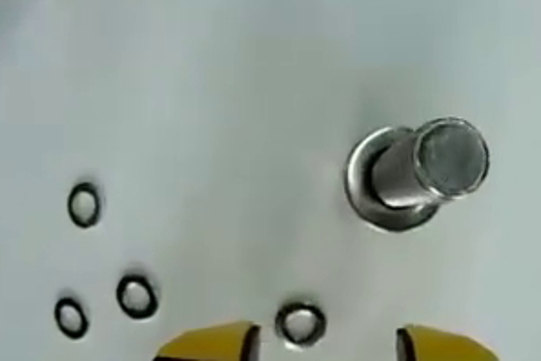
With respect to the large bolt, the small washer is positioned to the left in the frame.
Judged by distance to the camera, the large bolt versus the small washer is closer.
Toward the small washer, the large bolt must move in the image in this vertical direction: down.
